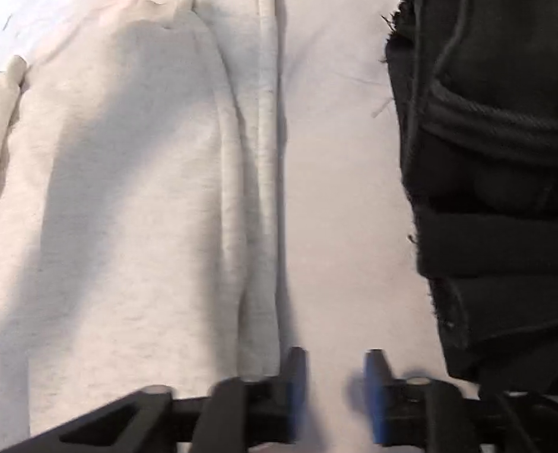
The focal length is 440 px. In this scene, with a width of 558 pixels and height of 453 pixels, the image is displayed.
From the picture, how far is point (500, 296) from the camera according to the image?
10.7cm

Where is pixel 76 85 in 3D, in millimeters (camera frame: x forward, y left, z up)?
(418, 215, 148)

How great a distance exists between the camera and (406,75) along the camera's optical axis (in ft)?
0.534

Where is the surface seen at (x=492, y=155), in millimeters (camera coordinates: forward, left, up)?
(95, -49, 17)

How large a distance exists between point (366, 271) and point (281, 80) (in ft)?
0.480

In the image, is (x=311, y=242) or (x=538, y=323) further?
(x=311, y=242)

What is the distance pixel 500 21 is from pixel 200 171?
182 millimetres

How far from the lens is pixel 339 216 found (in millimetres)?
220

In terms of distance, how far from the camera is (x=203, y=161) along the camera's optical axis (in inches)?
10.09

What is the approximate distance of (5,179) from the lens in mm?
425

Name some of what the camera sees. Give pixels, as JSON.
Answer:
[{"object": "pale grey-white garment", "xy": [107, 211]}]

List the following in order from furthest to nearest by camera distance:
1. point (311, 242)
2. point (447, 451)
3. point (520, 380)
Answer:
point (311, 242)
point (520, 380)
point (447, 451)

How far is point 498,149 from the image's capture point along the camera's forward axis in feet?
0.307

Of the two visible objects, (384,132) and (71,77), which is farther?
(71,77)

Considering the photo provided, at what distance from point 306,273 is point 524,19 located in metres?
0.150

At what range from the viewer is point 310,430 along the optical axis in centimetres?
18.3

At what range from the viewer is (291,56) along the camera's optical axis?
0.943 ft

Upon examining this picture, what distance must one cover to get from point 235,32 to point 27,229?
0.799 feet
